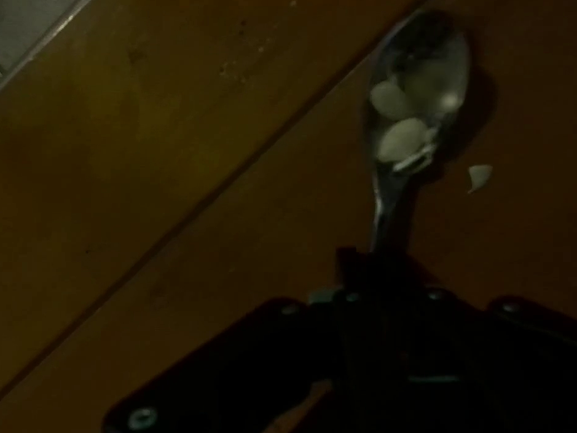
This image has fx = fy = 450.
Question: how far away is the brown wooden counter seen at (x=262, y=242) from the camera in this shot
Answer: Approximately 173 millimeters.

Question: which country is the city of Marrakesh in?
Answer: Marrakesh is in Morocco.

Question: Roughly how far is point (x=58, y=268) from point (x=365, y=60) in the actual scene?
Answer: Estimated: 141 millimeters.

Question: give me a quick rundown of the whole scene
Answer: A dark gripper at the bottom of a dim view is at the handle of a metal spoon with some pale pieces in its bowl. The spoon is over a brown wooden surface, and a small pale fragment lies to its right. A bit of grey shows in the top left corner.

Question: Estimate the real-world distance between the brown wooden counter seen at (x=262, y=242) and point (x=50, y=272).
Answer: Estimated: 84 millimeters.

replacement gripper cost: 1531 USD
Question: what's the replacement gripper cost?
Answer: 1531 USD

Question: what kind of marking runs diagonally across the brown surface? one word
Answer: Line

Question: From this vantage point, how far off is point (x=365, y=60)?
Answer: About 162 millimeters.

